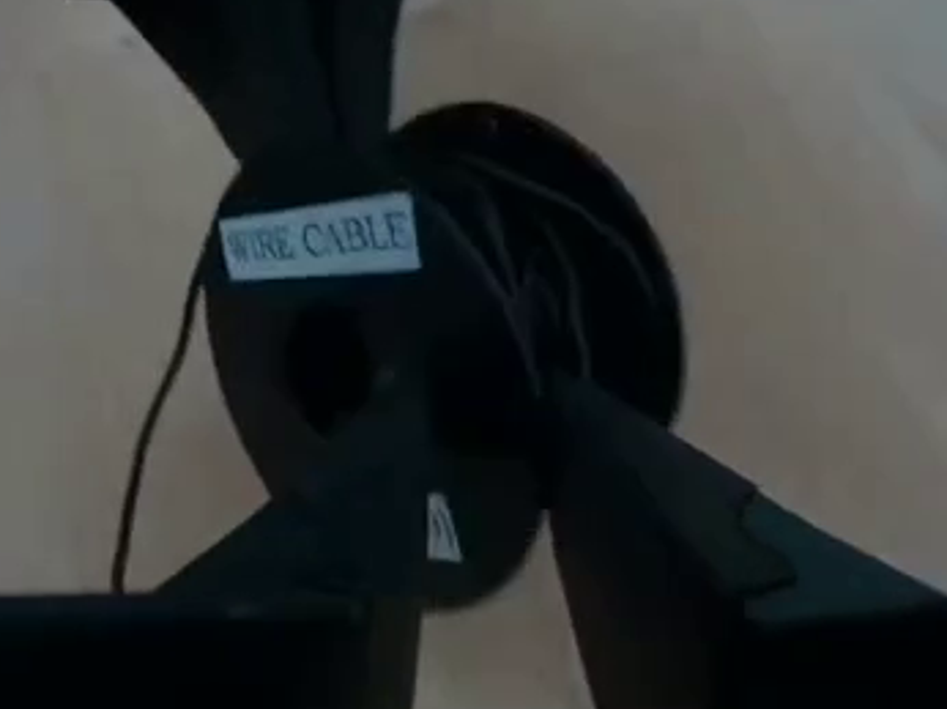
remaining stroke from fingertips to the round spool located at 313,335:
0.8 inches
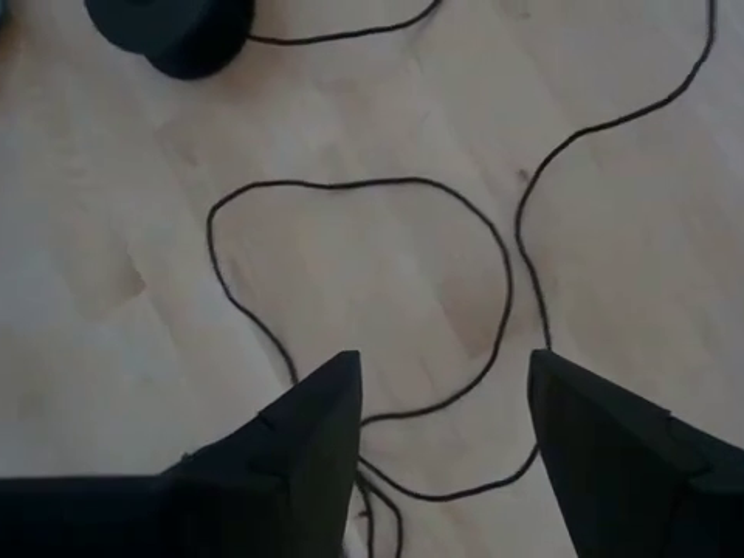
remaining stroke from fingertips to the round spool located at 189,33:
5.7 inches
